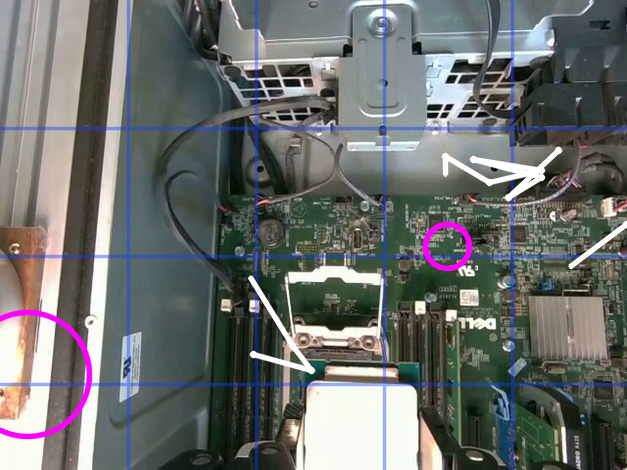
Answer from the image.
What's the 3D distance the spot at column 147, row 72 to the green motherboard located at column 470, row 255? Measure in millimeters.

The spot at column 147, row 72 and the green motherboard located at column 470, row 255 sit about 235 millimeters from each other.

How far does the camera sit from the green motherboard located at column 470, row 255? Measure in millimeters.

Relative to the camera, the green motherboard located at column 470, row 255 sits at a depth of 281 millimeters.

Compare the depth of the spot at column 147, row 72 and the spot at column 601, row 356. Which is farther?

For the spot at column 147, row 72 versus the spot at column 601, row 356, the deeper object is the spot at column 601, row 356.

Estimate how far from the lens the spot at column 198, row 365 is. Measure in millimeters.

The distance between the lens and the spot at column 198, row 365 is 267 millimeters.

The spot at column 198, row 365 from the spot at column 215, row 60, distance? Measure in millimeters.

The straight-line distance between the spot at column 198, row 365 and the spot at column 215, row 60 is 215 millimeters.

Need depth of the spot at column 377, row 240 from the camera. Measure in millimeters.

Seen from the camera, the spot at column 377, row 240 lies at a depth of 288 millimeters.

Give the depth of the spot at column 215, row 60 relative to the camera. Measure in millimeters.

As far as I can tell, the spot at column 215, row 60 is 276 millimeters from the camera.

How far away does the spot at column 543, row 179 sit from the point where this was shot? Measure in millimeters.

The spot at column 543, row 179 sits 298 millimeters from the camera.

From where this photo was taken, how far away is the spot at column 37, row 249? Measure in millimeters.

The photo places the spot at column 37, row 249 at a depth of 328 millimeters.

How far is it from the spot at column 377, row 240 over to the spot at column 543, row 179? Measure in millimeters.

Measured in 3D, the distance from the spot at column 377, row 240 to the spot at column 543, row 179 is 138 millimeters.

